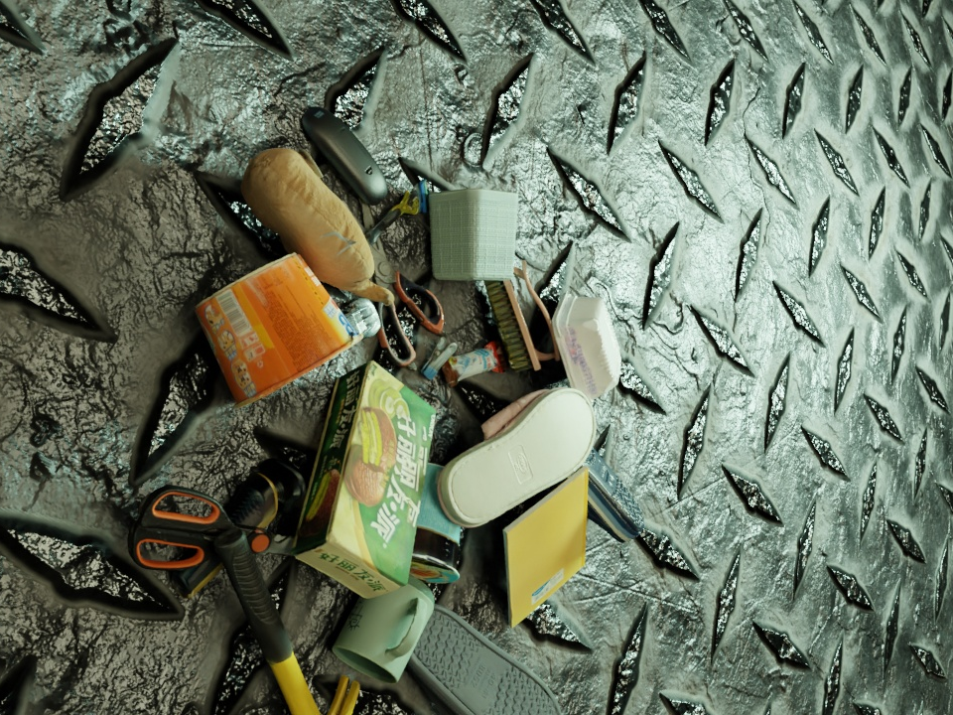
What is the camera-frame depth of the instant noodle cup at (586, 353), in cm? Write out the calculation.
Edge pixels: (570, 293), (600, 395)
Actual span across the line of sight ≈ 14.8 cm
Apparent span = √((600 - 570)² + (395 - 293)²) = 106 px
Focal length ≈ 910 px
Depth = focal length × actual span / apparent span = 910 × 14.8 / 106 = 127.1 cm
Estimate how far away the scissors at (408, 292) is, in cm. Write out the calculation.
Edge pixels: (400, 198), (413, 363)
Actual span across the line of sight ≈ 20.4 cm
Apparent span = √((413 - 400)² + (363 - 198)²) = 166 px
Depth = focal length × actual span / apparent span = 910 × 20.4 / 166 = 111.8 cm
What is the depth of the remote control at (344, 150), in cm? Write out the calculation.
Edge pixels: (308, 108), (383, 199)
Actual span across the line of sight ≈ 14.1 cm
Apparent span = √((383 - 308)² + (199 - 108)²) = 118 px
Depth = focal length × actual span / apparent span = 910 × 14.1 / 118 = 108.7 cm
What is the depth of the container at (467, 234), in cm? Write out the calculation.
Edge pixels: (471, 188), (471, 281)
Actual span across the line of sight ≈ 11.8 cm
Apparent span = 281 - 188 = 93 px
Depth = focal length × actual span / apparent span = 910 × 11.8 / 93 = 115.5 cm
